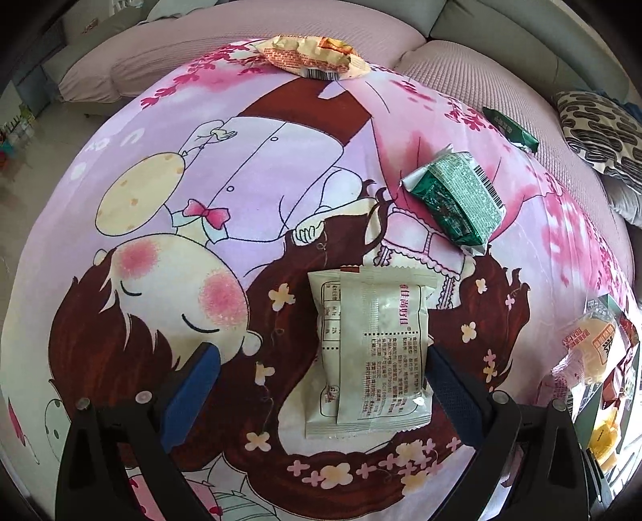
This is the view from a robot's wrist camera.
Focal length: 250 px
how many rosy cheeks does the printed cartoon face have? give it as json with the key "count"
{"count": 2}
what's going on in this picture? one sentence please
a black gripper with blue pads is reaching over a round surface covered in a cartoon girl print, with several snack packets lying on it and a sofa behind.
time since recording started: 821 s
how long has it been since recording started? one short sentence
it's been 821 seconds since recording started.
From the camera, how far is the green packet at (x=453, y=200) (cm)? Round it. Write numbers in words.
twelve centimetres
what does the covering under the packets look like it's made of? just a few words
printed fabric
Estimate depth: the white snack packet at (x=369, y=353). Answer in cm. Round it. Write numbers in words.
eleven centimetres
